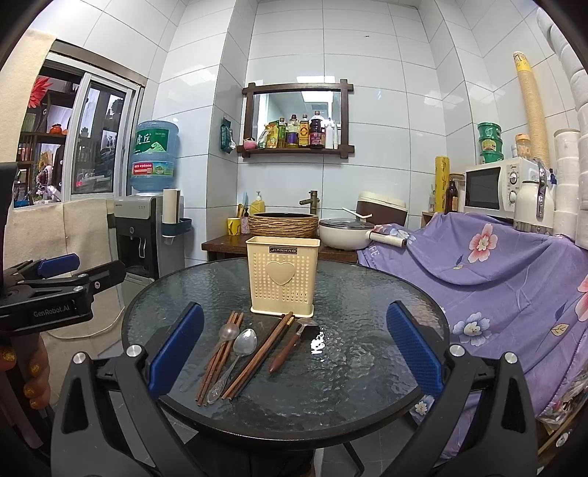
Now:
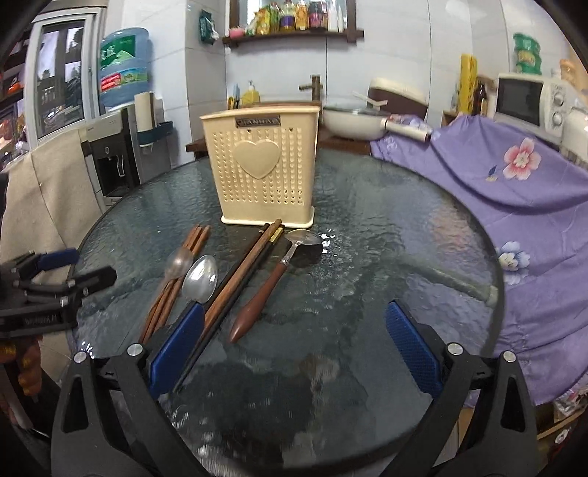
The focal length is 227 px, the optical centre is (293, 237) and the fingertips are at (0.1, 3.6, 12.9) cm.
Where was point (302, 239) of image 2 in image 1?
[307, 323]
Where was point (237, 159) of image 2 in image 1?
[268, 272]
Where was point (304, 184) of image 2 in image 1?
[308, 290]
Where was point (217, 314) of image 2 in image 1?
[257, 362]
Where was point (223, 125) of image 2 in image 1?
[261, 249]
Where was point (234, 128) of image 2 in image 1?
[268, 252]
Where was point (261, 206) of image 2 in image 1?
[280, 303]
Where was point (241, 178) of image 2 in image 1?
[269, 284]
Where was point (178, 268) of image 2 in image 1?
[228, 334]
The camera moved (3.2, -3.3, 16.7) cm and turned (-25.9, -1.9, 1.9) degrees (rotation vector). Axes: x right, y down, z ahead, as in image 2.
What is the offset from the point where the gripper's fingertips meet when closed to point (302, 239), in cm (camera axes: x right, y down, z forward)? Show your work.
In image 1: (307, 323)
Lens distortion: too large to triangulate
Estimated depth ≈ 27.4 cm
Right of the camera = (x − centre x) × depth ÷ focal length = (302 − 293) × 27.4 ÷ 227 = 1.1 cm
Down from the camera = (y − centre y) × depth ÷ focal length = (239 − 237) × 27.4 ÷ 227 = 0.2 cm
Offset = (right, down, depth) − fingertips = (1.1, 0.2, 27.4) − (0.1, 3.6, 12.9) = (1.0, -3.4, 14.5) cm
If I closed now, would that point be between the fingertips? no
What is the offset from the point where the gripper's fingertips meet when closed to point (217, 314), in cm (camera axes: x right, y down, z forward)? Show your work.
In image 1: (257, 362)
Lens distortion: too large to triangulate
Estimated depth ≈ 18.9 cm
Right of the camera ≈ -6.9 cm
Down from the camera ≈ 7.0 cm
Offset = (right, down, depth) − fingertips = (-6.9, 7.0, 18.9) − (0.1, 3.6, 12.9) = (-7.0, 3.4, 6.0) cm
If I closed now, would that point be between the fingertips? no
